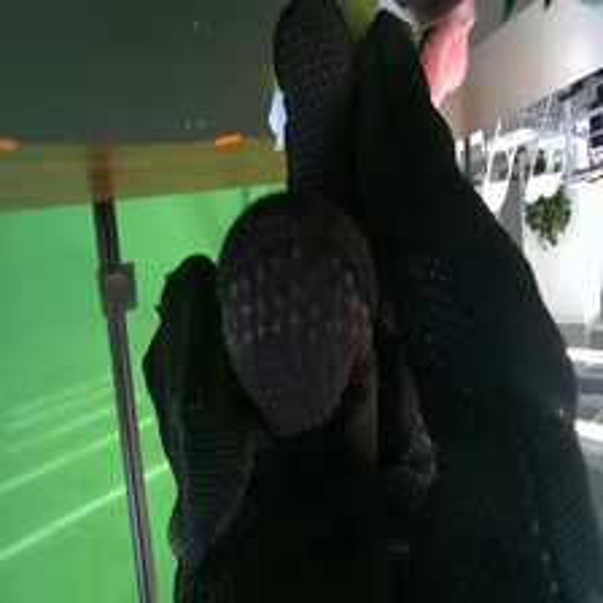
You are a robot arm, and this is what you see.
Would the surface at 119,383 be more than 200 mm from the camera in this shot? Write 1 for yes and 0 for no. -> 1
What is the direct line distance between the surface at 119,383 and the surface at 133,472 in millimetres? -> 61 mm
is the surface at 133,472 closer than 480 mm to the camera
Write 1 for yes and 0 for no. -> 1
